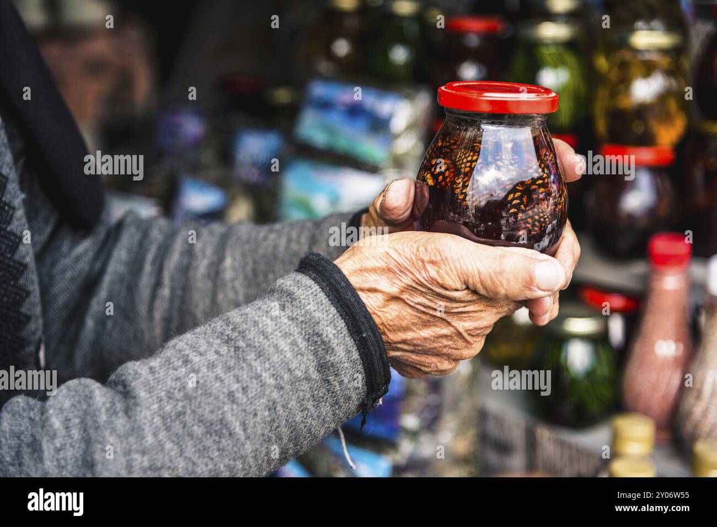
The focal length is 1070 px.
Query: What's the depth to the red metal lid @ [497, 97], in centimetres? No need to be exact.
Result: 59 cm
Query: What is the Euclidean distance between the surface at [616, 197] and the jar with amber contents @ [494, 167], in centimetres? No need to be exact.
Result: 41 cm
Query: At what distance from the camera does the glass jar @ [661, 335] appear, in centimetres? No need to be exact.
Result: 93 cm
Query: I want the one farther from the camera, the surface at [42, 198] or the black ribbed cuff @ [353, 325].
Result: the surface at [42, 198]
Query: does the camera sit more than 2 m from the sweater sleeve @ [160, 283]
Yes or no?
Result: no
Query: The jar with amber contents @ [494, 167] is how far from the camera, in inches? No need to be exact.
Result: 24 in
